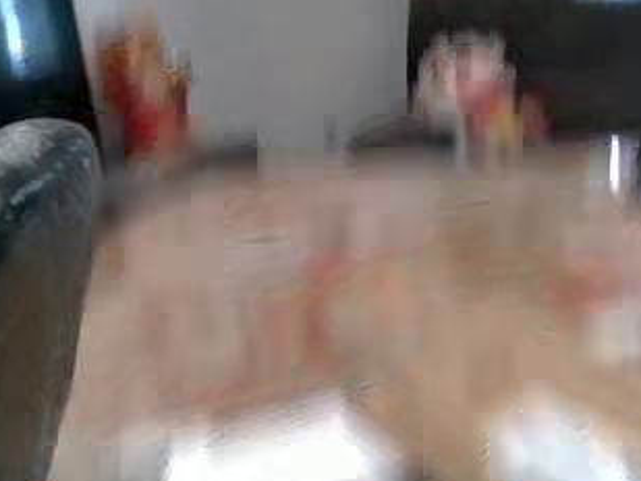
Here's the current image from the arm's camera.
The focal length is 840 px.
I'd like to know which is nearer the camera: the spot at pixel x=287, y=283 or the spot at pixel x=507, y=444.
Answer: the spot at pixel x=507, y=444
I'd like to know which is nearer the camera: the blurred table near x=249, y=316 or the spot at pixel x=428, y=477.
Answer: the spot at pixel x=428, y=477
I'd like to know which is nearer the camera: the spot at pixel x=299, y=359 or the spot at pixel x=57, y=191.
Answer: the spot at pixel x=57, y=191
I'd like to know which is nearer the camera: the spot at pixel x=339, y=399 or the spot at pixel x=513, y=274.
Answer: the spot at pixel x=339, y=399
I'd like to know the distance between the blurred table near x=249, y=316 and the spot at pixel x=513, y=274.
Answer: 26.3cm
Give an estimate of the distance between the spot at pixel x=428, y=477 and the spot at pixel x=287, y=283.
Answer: 48.2cm
